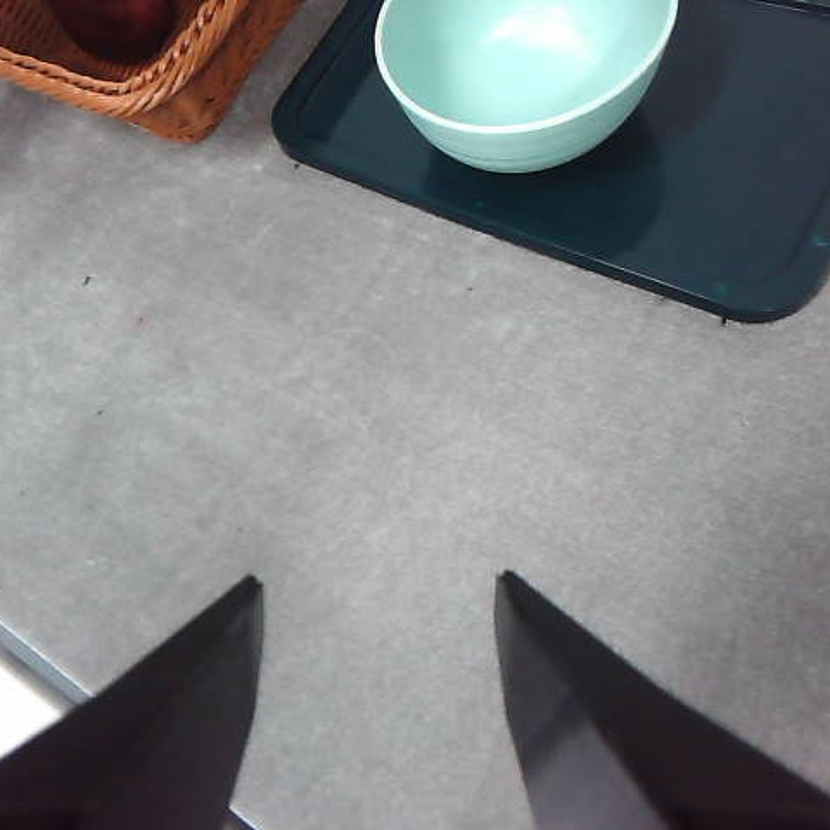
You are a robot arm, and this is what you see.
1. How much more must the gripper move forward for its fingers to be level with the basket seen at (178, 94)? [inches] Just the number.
12
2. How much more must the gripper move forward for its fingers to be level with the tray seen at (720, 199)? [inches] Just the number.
9
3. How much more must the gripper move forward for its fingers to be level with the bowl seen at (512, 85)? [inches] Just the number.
12
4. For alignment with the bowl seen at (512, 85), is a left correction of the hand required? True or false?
False
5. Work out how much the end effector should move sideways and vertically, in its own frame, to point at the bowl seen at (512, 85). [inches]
right: 3, then up: 3
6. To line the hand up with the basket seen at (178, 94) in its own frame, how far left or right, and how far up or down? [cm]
left: 9, then up: 8
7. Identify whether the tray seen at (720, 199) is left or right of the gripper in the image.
right
